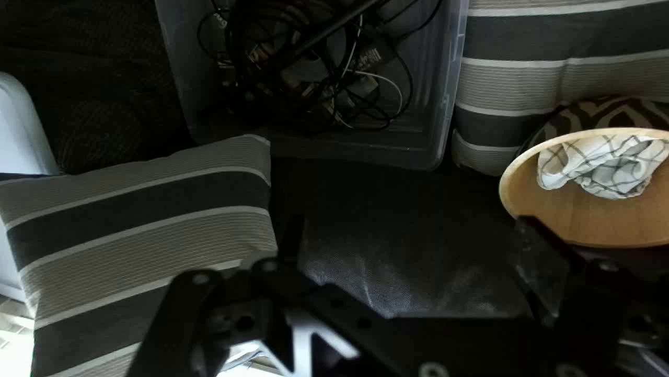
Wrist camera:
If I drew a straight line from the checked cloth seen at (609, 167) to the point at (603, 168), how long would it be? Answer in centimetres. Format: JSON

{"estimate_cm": 0.7}

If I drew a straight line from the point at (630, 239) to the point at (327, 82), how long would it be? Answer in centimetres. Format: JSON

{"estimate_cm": 63.9}

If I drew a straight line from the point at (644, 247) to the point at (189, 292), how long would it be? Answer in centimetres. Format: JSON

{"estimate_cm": 78.7}

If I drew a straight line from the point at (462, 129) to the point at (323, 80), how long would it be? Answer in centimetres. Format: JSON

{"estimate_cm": 31.5}

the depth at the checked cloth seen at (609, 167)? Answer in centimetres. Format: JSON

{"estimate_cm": 64.3}

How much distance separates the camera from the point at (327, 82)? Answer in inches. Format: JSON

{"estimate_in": 33.0}

